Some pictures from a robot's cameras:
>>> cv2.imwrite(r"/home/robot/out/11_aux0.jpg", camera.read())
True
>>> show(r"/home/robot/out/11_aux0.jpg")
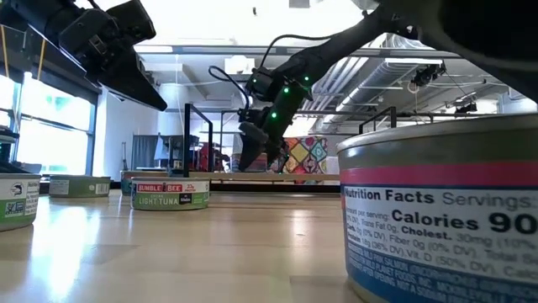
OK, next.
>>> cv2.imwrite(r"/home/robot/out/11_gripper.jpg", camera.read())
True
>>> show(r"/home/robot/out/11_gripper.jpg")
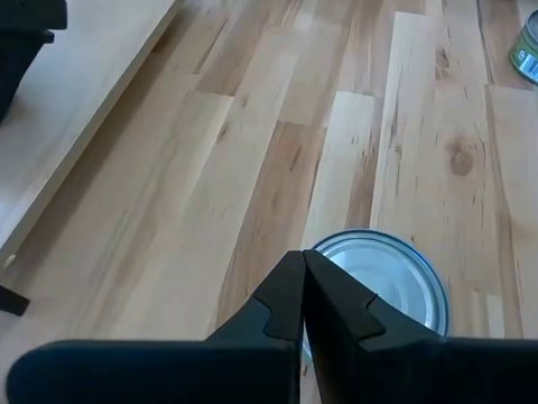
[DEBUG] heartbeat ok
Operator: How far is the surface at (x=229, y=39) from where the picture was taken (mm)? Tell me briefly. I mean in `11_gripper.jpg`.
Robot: The depth at the surface at (x=229, y=39) is 377 millimeters.
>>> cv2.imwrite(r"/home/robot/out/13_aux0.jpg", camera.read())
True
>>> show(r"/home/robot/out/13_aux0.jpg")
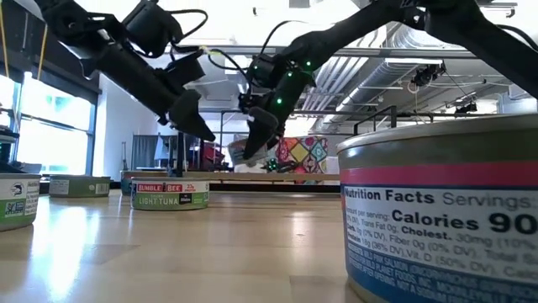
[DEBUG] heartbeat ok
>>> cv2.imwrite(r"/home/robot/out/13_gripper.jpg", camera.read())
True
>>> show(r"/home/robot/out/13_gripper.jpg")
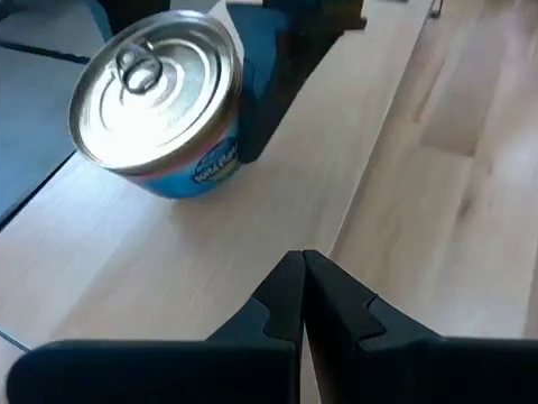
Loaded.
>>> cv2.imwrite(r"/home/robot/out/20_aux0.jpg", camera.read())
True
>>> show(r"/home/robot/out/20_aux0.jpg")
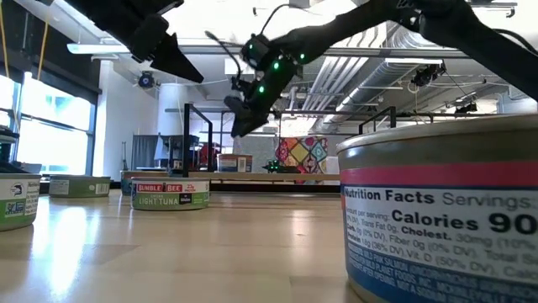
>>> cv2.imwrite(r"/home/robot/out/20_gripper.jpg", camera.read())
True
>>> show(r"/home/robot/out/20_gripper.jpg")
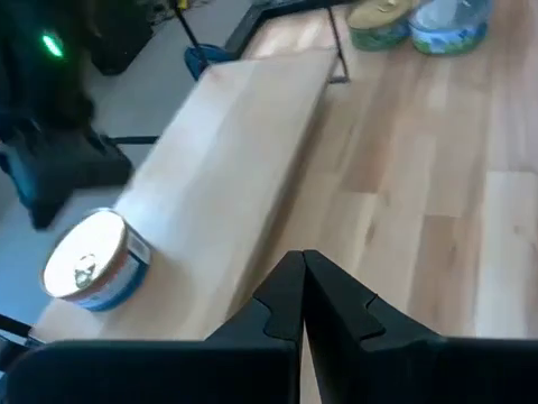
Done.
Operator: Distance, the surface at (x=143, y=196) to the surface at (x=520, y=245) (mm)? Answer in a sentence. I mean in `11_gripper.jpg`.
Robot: A string stretched from the surface at (x=143, y=196) to the surface at (x=520, y=245) would measure 271 millimeters.
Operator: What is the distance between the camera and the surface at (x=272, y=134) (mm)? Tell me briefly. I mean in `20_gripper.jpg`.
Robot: The depth at the surface at (x=272, y=134) is 383 millimeters.
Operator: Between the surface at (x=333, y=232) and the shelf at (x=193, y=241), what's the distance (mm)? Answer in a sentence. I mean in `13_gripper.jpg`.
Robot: The distance from the surface at (x=333, y=232) to the shelf at (x=193, y=241) is 76 millimeters.
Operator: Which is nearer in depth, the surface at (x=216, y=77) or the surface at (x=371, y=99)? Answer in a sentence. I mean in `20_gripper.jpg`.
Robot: Of the two, the surface at (x=216, y=77) and the surface at (x=371, y=99), the one nearest the camera is the surface at (x=371, y=99).
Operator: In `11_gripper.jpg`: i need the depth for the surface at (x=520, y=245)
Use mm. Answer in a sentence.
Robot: From where the picture was taken, the surface at (x=520, y=245) is about 246 millimeters away.
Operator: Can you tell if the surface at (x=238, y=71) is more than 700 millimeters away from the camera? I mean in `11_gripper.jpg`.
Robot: No
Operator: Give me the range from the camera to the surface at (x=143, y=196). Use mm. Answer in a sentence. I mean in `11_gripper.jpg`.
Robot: From the look of it, the surface at (x=143, y=196) is 272 millimeters from the camera.
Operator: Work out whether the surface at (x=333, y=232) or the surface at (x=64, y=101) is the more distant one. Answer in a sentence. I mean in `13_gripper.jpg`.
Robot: Seen from the camera, of the surface at (x=333, y=232) and the surface at (x=64, y=101) the further one is the surface at (x=64, y=101).
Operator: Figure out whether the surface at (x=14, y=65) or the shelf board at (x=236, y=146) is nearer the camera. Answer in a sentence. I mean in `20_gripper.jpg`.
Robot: From the camera's viewpoint, the closer of the shelf board at (x=236, y=146) and the surface at (x=14, y=65) is the surface at (x=14, y=65).
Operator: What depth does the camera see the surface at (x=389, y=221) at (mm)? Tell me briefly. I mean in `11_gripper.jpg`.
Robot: The surface at (x=389, y=221) is at a depth of 257 millimeters.
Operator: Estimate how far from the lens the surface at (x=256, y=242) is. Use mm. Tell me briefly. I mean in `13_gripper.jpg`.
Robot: The depth of the surface at (x=256, y=242) is 188 millimeters.
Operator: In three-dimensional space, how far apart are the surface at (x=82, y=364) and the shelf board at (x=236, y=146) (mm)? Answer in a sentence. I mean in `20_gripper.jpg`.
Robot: The estimated distance from the shelf board at (x=236, y=146) to the surface at (x=82, y=364) is 369 millimeters.
